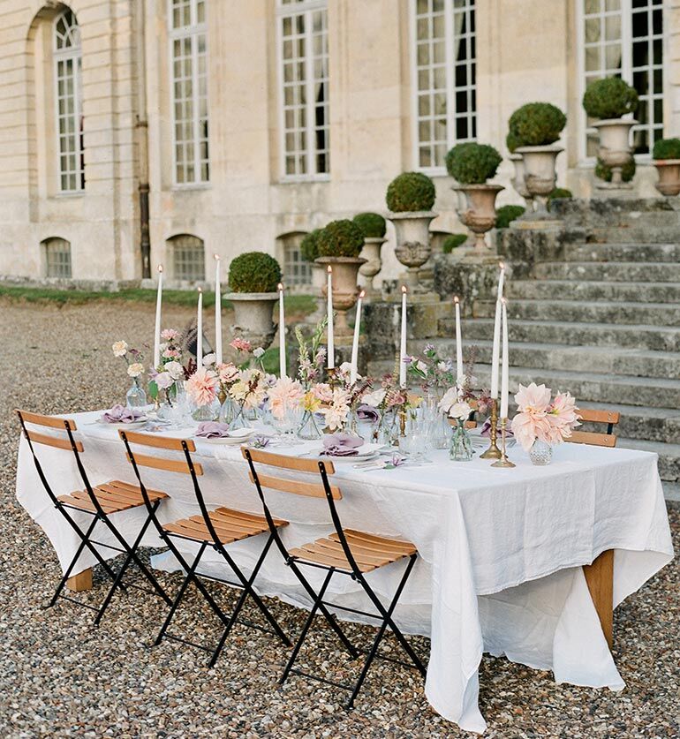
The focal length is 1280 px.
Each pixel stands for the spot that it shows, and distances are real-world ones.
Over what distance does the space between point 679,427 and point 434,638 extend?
3482 mm

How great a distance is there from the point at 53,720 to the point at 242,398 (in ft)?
4.88

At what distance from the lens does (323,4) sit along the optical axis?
16.5 m

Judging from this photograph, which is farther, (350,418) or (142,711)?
(350,418)

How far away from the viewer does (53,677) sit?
432 cm

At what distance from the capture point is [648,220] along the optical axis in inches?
373

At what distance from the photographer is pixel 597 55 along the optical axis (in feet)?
43.6

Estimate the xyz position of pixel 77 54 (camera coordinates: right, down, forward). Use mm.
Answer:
(-4279, -5135, 20922)

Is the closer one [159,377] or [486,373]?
[159,377]

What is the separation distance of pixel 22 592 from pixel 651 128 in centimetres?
929

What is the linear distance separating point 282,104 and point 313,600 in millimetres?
13322

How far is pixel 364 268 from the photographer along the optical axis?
12.0 metres

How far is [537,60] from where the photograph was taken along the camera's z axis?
13.5 meters

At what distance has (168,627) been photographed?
482 cm

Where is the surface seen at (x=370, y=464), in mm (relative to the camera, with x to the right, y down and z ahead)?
(101, 316, 4258)

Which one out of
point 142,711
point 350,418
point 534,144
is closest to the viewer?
point 142,711

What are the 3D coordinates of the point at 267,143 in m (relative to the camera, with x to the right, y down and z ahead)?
(-0.97, -3.02, 17.16)

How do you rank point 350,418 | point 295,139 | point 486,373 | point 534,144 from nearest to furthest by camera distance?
1. point 350,418
2. point 486,373
3. point 534,144
4. point 295,139

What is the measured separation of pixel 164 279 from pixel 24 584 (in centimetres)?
1359

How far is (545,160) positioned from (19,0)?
565 inches

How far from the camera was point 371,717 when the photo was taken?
12.8ft

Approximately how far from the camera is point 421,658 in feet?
14.5

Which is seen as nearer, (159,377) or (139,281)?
(159,377)
